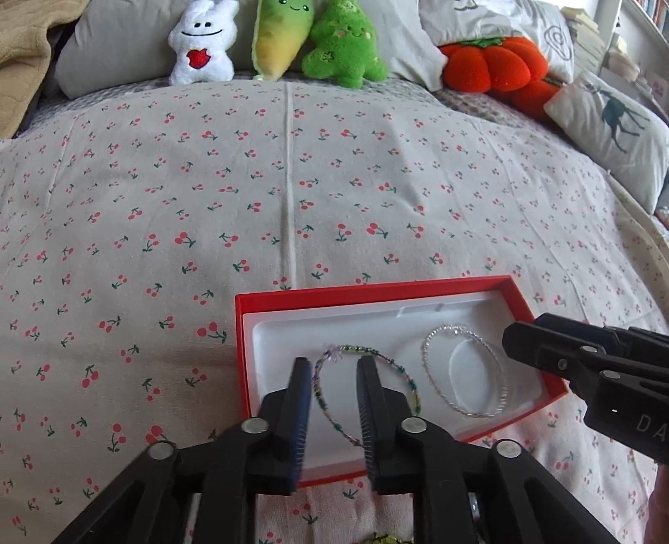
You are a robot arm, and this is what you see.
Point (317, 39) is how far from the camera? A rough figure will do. 44 cm.
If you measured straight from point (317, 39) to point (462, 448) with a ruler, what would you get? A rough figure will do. 61 cm.
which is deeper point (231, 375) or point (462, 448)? Point (231, 375).
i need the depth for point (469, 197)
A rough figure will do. 33 cm.
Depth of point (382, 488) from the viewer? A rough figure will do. 6 cm.
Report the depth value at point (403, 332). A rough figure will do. 17 cm.
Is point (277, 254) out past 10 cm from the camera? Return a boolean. True
